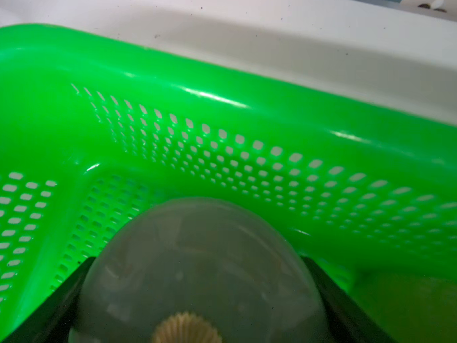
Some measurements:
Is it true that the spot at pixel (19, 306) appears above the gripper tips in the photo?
no

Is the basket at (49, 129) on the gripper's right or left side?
left

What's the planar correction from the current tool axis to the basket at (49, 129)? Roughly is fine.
left by 9 cm / up by 4 cm

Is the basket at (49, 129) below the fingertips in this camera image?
no

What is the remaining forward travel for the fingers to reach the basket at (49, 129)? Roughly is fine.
6 cm

